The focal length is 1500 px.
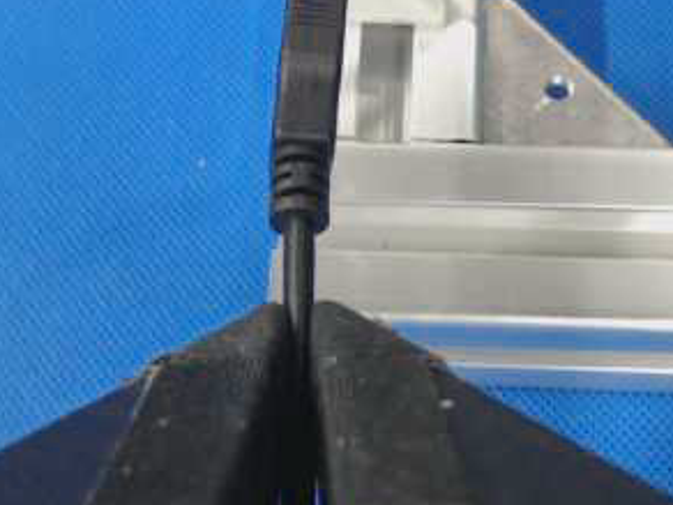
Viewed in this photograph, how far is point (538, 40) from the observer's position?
0.24 m

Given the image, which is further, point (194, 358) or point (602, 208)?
point (602, 208)

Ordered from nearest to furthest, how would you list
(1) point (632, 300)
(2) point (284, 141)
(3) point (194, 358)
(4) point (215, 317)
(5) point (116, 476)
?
1. (5) point (116, 476)
2. (3) point (194, 358)
3. (2) point (284, 141)
4. (1) point (632, 300)
5. (4) point (215, 317)

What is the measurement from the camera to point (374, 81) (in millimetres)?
237

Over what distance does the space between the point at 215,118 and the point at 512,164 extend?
0.204ft

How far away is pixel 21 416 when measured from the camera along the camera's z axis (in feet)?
0.80

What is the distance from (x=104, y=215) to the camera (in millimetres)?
258

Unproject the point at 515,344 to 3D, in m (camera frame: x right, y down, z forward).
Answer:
(0.026, 0.014, 0.221)

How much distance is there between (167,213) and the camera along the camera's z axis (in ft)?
0.85

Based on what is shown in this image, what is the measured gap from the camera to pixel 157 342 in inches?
9.72

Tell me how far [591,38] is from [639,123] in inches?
1.48

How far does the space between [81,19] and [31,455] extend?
7.49 inches

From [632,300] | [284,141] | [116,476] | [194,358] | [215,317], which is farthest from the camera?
[215,317]

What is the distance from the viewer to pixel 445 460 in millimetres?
94

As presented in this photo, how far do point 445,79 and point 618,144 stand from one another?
0.03m

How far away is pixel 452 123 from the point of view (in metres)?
0.23

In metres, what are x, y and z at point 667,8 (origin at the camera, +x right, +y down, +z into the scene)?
(0.059, -0.044, 0.271)

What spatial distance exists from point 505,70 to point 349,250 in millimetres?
41

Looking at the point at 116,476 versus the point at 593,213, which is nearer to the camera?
the point at 116,476

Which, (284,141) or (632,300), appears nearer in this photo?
(284,141)

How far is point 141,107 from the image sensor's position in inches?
10.51

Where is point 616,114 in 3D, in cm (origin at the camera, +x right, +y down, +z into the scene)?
(4.4, -2.2, 23.6)
